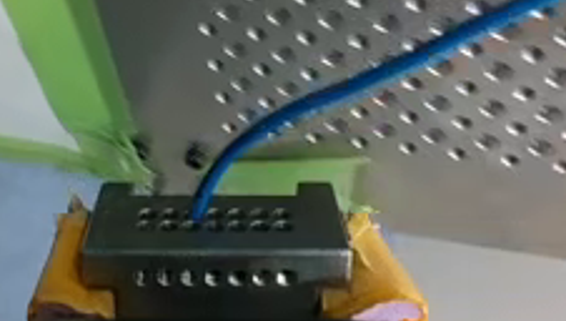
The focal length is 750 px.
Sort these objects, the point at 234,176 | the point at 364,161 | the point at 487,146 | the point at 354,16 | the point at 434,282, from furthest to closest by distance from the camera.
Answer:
the point at 434,282 > the point at 234,176 > the point at 364,161 > the point at 487,146 > the point at 354,16

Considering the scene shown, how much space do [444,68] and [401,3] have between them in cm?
3.8

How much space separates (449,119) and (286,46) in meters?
0.074

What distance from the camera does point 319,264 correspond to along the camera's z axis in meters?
0.114

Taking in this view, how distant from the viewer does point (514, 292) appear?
16.39 inches

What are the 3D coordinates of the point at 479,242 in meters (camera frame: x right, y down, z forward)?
(0.095, 0.039, 0.383)

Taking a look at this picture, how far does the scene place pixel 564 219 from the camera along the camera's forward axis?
354 millimetres

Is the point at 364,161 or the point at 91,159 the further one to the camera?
the point at 91,159

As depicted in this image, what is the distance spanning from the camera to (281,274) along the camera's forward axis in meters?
0.114

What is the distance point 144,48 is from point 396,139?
117 millimetres

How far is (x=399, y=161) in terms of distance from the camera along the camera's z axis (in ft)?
1.137

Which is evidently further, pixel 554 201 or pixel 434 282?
pixel 434 282

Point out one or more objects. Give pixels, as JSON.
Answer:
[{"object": "cable", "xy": [442, 43]}, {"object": "grey connector block", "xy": [211, 236]}]

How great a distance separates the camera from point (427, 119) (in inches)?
12.63

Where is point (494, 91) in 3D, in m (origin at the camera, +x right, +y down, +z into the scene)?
(0.081, -0.027, 0.300)

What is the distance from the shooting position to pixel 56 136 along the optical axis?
396mm

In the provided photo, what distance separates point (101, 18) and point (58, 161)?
0.130 meters

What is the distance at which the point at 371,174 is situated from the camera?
0.359m
